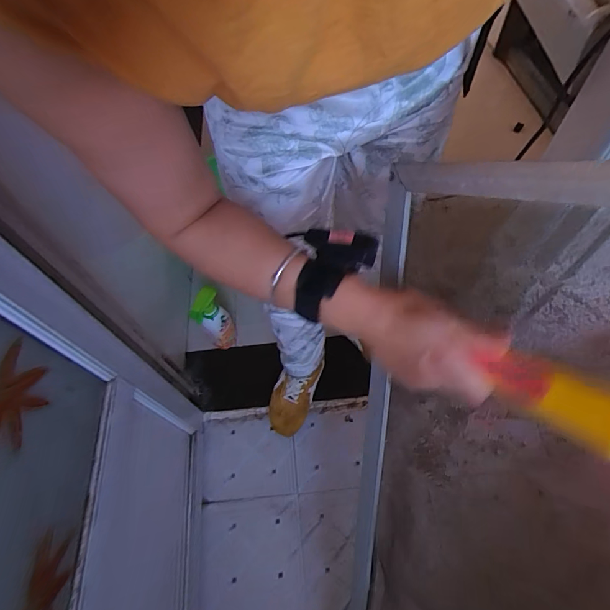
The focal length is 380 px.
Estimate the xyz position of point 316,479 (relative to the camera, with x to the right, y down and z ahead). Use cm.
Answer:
(2.7, 40.8, 91.0)

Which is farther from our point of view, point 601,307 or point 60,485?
point 60,485

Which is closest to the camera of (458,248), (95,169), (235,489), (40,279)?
(95,169)

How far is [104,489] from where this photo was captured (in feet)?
1.661

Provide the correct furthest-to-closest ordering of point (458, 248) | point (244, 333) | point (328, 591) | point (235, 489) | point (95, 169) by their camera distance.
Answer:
point (244, 333) → point (235, 489) → point (328, 591) → point (458, 248) → point (95, 169)

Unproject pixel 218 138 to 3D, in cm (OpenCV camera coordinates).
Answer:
(-10.7, -20.6, 45.8)

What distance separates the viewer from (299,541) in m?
0.851

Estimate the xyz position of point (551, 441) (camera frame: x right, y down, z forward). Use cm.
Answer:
(19.0, 10.5, 29.9)

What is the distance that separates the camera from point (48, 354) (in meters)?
0.432

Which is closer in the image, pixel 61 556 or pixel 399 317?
pixel 399 317

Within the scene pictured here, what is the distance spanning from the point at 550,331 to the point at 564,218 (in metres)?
0.080

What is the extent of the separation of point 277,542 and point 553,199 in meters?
0.866

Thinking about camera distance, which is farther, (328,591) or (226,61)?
(328,591)

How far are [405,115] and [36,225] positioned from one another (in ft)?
1.541

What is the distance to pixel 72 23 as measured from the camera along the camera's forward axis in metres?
0.168

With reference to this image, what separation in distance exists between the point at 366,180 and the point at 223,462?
71.9 cm

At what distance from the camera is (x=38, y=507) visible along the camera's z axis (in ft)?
1.359

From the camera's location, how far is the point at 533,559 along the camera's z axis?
0.323m

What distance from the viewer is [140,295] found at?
3.273ft

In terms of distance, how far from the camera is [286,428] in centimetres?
90.6

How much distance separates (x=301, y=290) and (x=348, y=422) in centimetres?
70.0

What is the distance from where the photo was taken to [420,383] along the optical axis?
0.325 metres

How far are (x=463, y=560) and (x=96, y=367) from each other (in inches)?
19.04
